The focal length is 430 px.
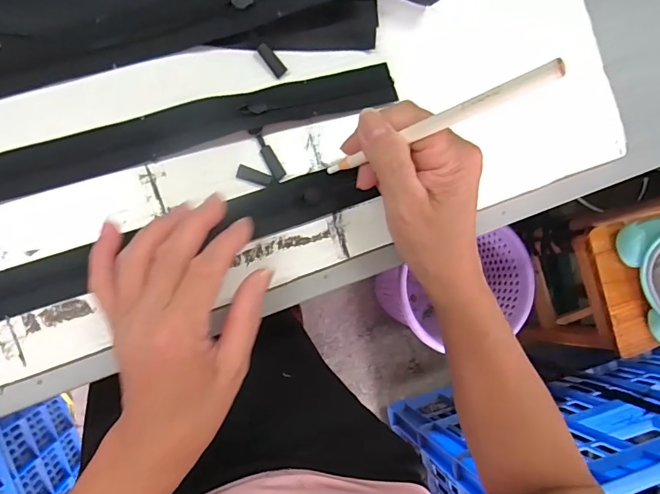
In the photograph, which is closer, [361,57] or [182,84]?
[182,84]

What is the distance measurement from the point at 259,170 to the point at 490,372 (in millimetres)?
223

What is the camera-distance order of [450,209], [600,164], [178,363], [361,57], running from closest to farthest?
[178,363], [450,209], [361,57], [600,164]

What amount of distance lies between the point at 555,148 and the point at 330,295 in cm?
72.4

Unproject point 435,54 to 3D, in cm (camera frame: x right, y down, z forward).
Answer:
(7.8, -14.2, 34.4)

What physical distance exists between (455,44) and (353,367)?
0.826m

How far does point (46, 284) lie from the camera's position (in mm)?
269

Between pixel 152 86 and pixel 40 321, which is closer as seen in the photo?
pixel 40 321

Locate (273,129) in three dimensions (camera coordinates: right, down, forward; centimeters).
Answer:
(-4.1, -8.1, 30.8)

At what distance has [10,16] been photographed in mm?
273

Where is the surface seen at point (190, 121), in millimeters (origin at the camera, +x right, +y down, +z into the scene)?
(-97, -84, 298)

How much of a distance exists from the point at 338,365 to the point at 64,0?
88.3cm

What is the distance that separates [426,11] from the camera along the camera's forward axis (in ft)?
1.140

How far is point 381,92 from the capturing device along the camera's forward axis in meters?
0.330

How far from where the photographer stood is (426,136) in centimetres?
26.0

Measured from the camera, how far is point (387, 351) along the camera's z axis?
1.065 meters

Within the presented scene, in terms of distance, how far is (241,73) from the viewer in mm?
307

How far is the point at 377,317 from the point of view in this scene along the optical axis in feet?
3.512

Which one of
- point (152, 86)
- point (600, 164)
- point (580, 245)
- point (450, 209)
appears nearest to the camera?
point (450, 209)

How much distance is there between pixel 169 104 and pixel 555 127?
30.2 cm

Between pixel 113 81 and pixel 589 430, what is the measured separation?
78.7 centimetres

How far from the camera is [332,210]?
31.6 cm

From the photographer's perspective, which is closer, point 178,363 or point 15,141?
point 178,363
